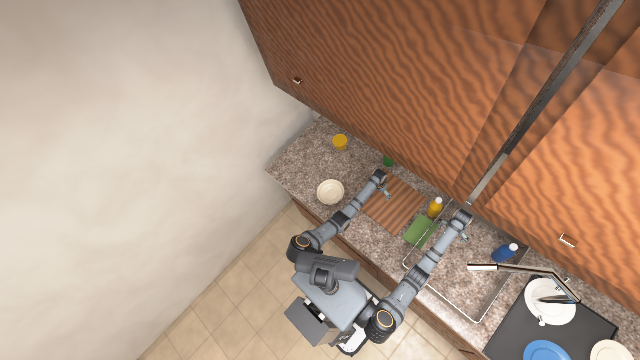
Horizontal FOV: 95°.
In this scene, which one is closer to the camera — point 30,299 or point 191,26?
point 191,26

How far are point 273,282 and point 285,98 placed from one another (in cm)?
162.0

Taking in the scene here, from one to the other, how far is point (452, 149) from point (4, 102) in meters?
1.53

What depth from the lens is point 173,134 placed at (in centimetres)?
157.4

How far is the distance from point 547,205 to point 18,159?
6.028 ft

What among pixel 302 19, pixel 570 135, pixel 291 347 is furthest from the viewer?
pixel 291 347

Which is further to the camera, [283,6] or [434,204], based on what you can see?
[434,204]

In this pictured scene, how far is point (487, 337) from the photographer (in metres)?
1.44

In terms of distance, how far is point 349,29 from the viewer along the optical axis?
2.765 ft

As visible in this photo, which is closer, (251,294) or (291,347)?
(291,347)

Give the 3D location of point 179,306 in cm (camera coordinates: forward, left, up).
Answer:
(257.7, 124.0, -111.6)

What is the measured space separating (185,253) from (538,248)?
2176mm

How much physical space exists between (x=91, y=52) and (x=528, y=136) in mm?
1484

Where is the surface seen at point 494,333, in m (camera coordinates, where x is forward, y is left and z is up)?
(1.426, -0.852, -0.749)

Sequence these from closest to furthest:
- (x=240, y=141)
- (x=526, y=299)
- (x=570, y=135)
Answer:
(x=570, y=135), (x=526, y=299), (x=240, y=141)

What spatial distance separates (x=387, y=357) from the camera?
223.5 centimetres

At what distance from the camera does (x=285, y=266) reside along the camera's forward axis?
268.9 cm

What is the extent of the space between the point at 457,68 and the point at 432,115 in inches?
7.69

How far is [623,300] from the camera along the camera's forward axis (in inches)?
34.88

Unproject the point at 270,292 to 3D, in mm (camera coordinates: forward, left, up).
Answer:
(2607, 442, -1004)

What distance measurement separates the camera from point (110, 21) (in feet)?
3.63

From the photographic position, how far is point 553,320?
140.5 cm

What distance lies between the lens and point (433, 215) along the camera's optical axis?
171.2cm
